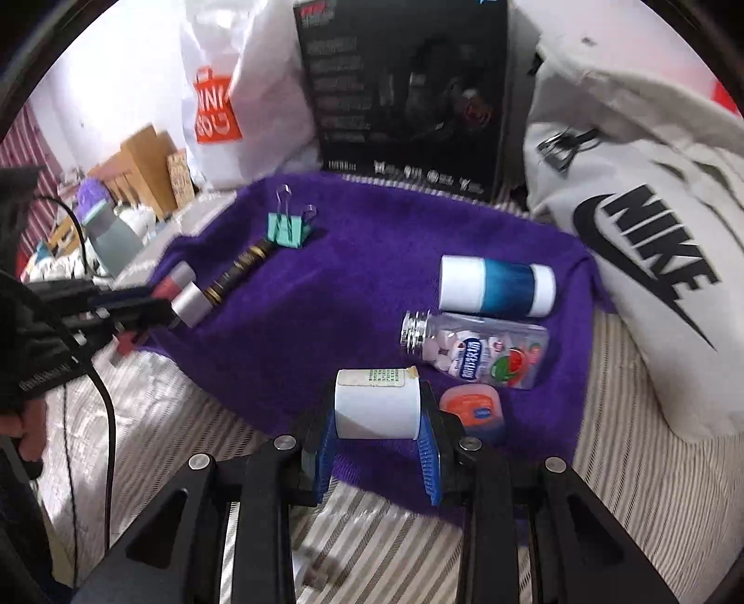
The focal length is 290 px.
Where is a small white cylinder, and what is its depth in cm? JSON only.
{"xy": [378, 403], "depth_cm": 9.9}
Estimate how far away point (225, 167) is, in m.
0.297
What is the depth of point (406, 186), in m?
0.299
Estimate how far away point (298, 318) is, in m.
0.202
